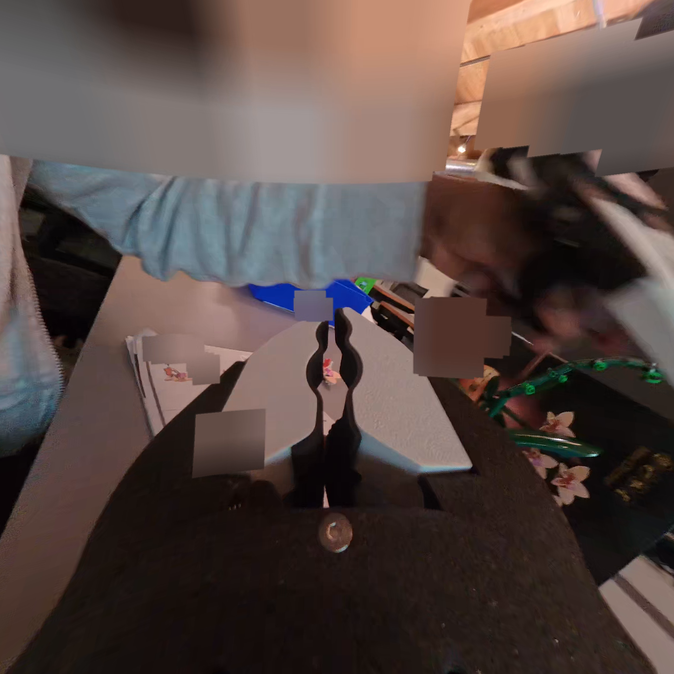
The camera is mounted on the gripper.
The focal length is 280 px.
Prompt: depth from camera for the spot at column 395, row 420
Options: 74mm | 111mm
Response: 74mm

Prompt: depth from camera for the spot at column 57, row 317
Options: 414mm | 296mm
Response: 296mm

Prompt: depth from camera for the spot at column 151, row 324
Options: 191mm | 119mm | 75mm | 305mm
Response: 305mm

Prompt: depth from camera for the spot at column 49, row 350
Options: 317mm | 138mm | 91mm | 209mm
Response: 209mm

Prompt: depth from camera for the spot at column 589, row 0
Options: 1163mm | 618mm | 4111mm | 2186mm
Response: 2186mm

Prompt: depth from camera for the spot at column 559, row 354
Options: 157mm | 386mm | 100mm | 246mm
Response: 386mm

